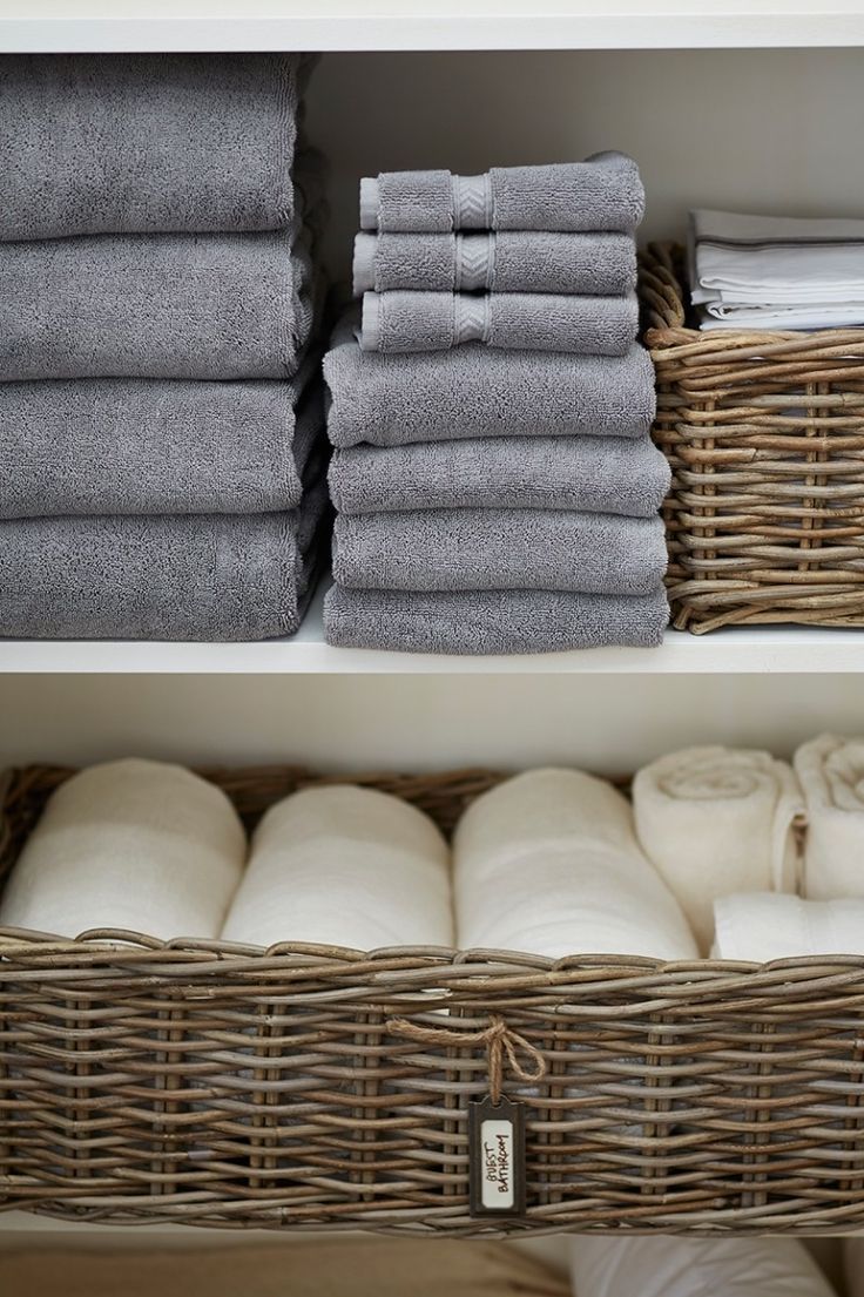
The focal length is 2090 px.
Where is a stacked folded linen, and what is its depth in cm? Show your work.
Position in the image: (495, 418)
Endpoints: (492, 652), (500, 173)
Span in the image = √((500 - 492)² + (652 - 173)²) = 479 px
Real span ≈ 27.1 cm
Distance = focal length · real span / span in the image = 2090 · 27.1 / 479 = 118.2 cm
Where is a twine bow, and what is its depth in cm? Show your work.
Position in the image: (486, 1038)
Endpoints: (390, 1020), (545, 1067)
Span in the image = √((545 - 390)² + (1067 - 1020)²) = 162 px
Real span ≈ 9.4 cm
Distance = focal length · real span / span in the image = 2090 · 9.4 / 162 = 121.3 cm
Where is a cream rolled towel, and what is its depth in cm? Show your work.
Position in the image: (562, 873)
Endpoints: (460, 824), (694, 943)
Span in the image = √((694 - 460)² + (943 - 824)²) = 263 px
Real span ≈ 17.3 cm
Distance = focal length · real span / span in the image = 2090 · 17.3 / 263 = 137.5 cm
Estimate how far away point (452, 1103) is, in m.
1.236
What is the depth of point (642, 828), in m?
1.431
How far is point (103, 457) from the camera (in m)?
1.203
